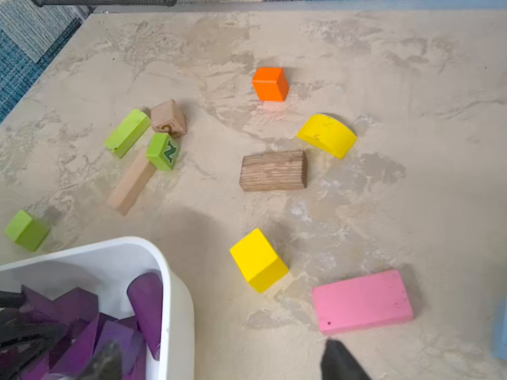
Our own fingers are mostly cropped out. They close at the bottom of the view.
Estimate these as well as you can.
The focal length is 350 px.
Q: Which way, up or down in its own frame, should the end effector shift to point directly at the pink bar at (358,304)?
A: down
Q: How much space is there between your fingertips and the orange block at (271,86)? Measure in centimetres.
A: 30.8
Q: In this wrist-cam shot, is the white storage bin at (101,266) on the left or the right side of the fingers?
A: left
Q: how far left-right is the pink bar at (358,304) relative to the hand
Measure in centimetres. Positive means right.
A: 9.2
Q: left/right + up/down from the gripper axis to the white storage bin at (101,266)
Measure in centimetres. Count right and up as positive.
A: [-11.3, -13.3]
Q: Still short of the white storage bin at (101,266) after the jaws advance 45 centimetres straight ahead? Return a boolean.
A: false
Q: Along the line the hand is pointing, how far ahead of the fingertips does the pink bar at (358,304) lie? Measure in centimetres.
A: 11.5
